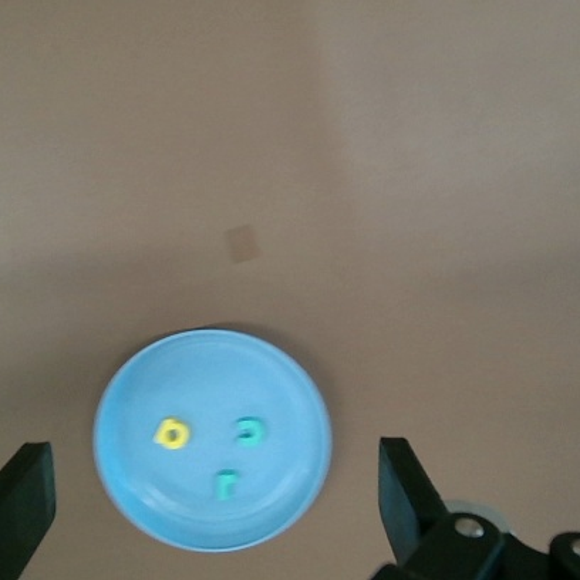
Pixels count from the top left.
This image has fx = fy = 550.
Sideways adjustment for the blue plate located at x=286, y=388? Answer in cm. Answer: 3.7 to the right
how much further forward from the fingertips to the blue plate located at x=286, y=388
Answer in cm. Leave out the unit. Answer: 30.6
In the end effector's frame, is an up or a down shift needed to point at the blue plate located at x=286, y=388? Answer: down
